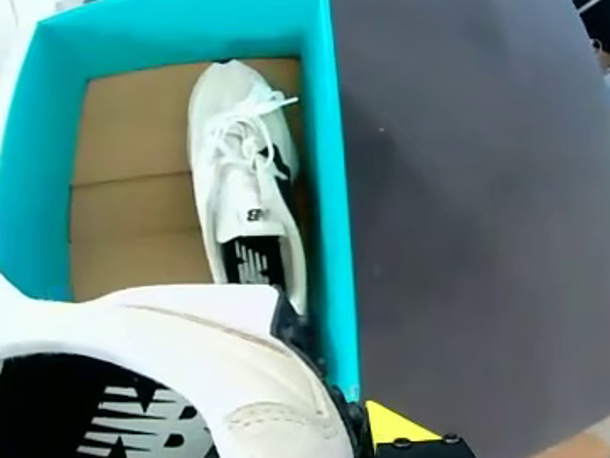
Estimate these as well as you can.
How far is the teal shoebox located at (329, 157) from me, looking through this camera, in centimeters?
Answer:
27.2 centimeters
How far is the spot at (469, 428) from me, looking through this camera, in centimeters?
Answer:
38.6 centimeters
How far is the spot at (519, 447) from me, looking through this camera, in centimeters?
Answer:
39.2 centimeters
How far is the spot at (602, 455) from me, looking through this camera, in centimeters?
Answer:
122.8 centimeters
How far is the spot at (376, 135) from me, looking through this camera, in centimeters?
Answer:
41.8 centimeters
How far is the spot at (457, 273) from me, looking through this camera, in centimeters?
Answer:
40.9 centimeters
